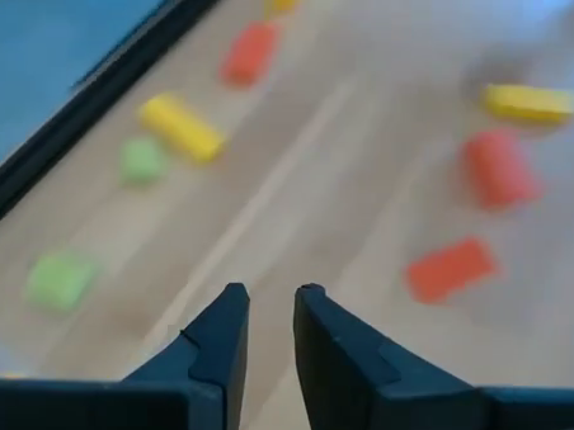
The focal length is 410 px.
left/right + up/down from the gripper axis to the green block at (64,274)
left: 123 mm and down: 65 mm
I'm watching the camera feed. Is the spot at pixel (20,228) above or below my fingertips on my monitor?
above
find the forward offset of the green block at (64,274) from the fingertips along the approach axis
152 mm
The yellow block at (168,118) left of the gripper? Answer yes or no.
yes
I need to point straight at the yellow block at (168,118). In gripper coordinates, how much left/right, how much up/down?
left: 64 mm and up: 28 mm
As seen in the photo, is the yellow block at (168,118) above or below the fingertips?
above
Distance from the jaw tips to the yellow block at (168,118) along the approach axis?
257 mm
